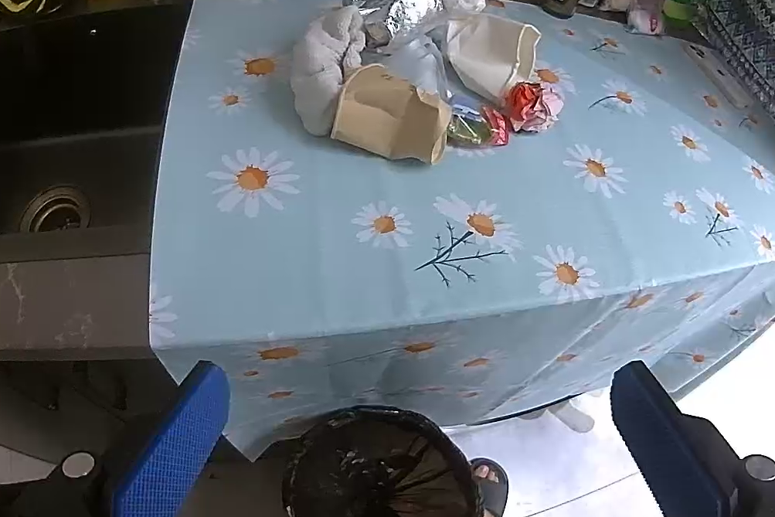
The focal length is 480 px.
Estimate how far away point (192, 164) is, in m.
0.329
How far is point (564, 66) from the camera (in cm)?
52.8
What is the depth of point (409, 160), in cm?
38.1
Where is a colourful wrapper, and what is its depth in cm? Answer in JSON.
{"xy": [535, 107], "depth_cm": 40.5}
